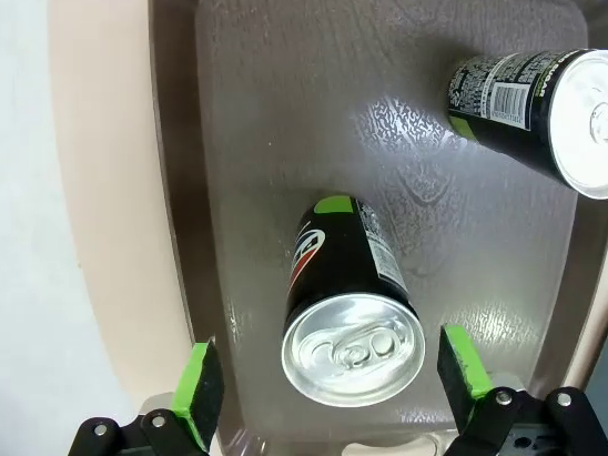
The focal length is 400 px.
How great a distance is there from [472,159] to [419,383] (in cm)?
17.8

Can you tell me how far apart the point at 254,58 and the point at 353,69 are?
5.6cm

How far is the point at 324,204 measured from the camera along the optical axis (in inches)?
8.84

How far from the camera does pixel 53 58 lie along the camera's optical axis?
0.213 meters

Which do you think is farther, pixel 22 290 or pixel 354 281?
pixel 22 290

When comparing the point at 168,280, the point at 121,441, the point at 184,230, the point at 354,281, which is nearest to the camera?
the point at 121,441

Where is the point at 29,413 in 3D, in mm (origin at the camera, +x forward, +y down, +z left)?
(365, 223, 330)

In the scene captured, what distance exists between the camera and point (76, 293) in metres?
0.280

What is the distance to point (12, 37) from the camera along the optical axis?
206mm

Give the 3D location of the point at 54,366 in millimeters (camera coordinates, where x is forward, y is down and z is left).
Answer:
(319, 134, 239)

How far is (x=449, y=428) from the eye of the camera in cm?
31.6

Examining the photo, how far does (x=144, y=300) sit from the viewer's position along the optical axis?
277 millimetres

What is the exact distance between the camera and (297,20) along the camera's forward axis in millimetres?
202

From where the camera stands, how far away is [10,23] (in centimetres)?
20.3

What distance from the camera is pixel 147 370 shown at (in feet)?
0.997

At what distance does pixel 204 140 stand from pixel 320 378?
0.501ft

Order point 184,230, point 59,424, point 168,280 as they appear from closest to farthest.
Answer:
point 184,230
point 168,280
point 59,424

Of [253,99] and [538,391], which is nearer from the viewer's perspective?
[253,99]

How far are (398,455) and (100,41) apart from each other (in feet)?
1.312

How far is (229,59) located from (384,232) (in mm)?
133

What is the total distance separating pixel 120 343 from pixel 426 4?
1.064 feet

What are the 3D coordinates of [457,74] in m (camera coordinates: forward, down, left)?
(0.197, -0.083, -0.083)
